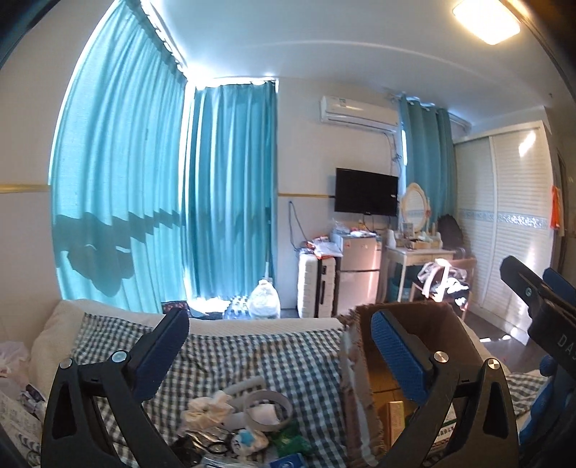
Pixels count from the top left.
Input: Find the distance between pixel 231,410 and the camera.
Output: ~1 ft
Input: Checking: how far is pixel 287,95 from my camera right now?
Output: ~6 ft
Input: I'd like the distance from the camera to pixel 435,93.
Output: ~5 ft
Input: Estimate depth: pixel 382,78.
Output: ~5 ft
